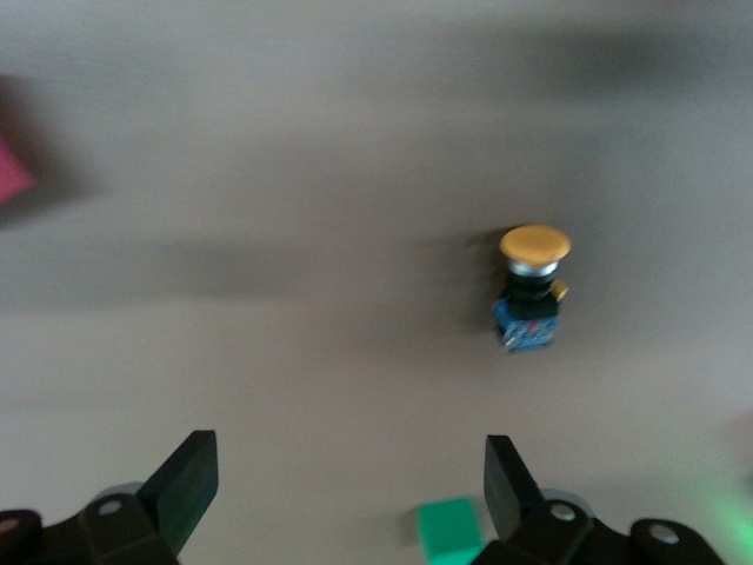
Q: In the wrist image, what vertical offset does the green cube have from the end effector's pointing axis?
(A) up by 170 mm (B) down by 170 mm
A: B
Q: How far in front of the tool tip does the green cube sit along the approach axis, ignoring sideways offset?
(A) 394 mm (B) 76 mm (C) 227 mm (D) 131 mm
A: C
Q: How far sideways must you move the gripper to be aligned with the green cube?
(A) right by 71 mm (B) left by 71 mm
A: A
